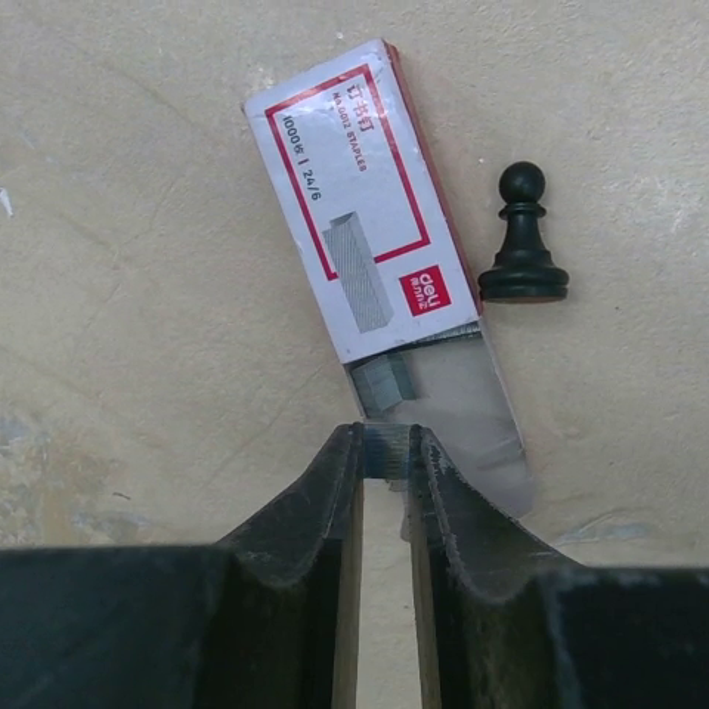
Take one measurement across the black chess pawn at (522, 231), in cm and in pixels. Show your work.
Actual span ≈ 3.3 cm
Opposite edges: (522, 161), (522, 302)
Span in pixels = 302 − 161 = 141 px
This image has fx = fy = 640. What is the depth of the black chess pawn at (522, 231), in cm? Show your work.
Distance from the camera = focal length × actual span / span in pixels = 640 × 3.3 / 141 = 15.0 cm
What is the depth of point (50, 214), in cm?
18.4
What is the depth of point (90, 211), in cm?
18.1
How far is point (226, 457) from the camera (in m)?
0.191
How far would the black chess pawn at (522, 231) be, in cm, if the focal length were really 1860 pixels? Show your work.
Distance from the camera = focal length × actual span / span in pixels = 1860 × 3.3 / 141 = 43.5 cm
